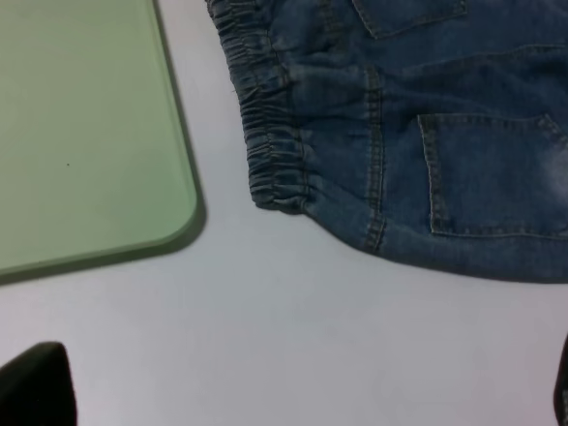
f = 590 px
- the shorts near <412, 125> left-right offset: right 3.7 inches
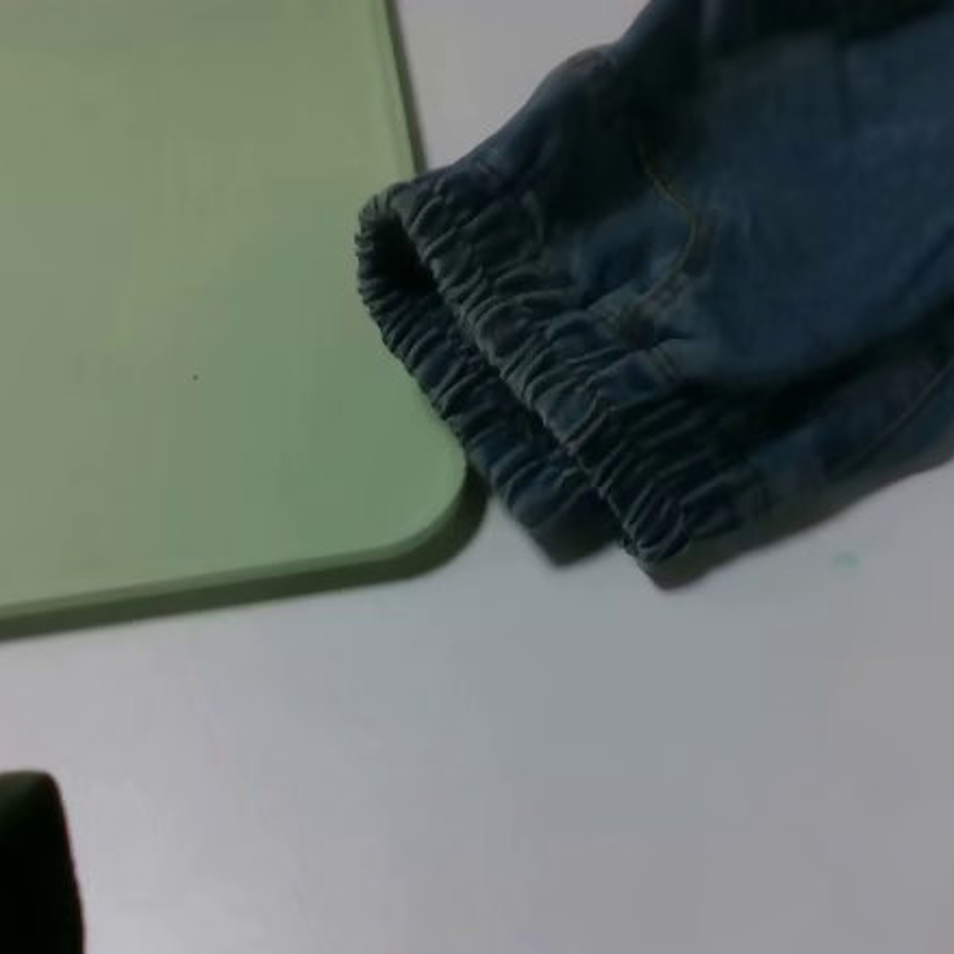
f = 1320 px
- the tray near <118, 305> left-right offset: left 4.5 inches
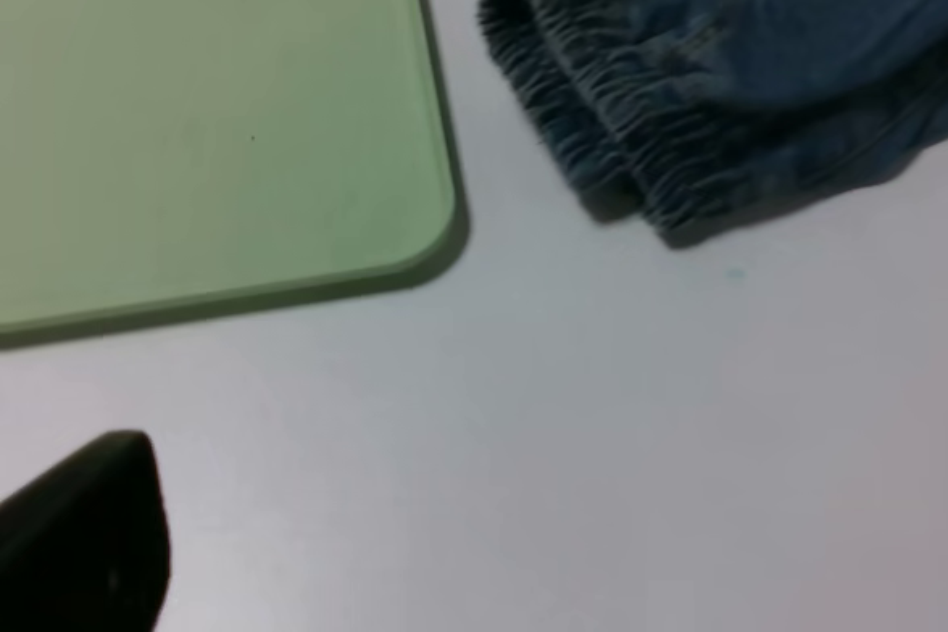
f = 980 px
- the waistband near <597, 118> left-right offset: right 0.8 inches
